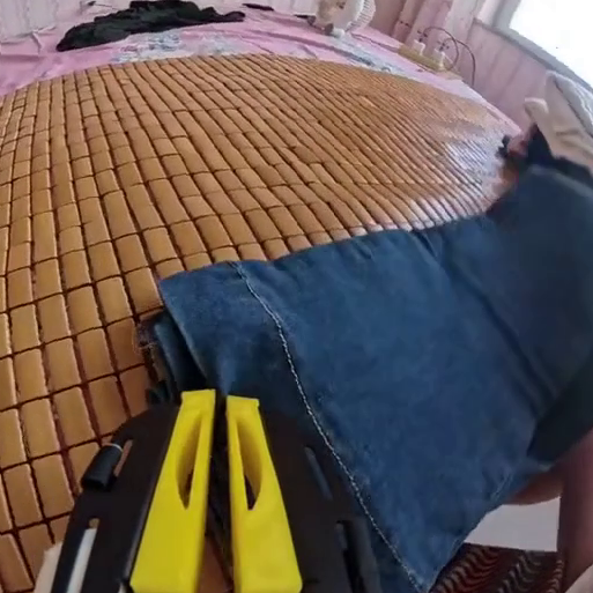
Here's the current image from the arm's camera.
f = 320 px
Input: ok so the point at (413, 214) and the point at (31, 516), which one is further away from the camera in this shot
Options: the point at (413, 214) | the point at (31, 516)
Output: the point at (413, 214)
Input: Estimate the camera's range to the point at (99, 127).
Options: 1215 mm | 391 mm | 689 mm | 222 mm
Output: 391 mm
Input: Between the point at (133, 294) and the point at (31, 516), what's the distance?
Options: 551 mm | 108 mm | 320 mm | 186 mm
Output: 186 mm
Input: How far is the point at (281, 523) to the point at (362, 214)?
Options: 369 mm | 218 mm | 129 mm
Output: 369 mm
